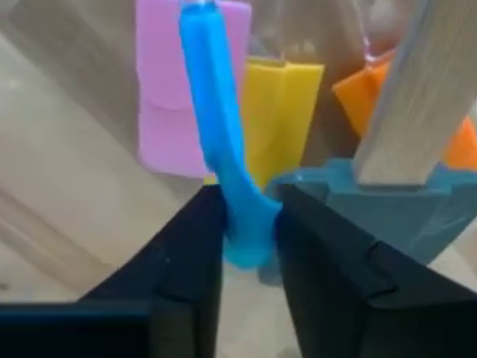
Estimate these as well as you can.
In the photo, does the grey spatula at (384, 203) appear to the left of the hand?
No
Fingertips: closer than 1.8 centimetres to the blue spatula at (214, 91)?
No
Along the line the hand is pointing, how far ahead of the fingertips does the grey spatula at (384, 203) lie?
Roughly 0.7 centimetres.
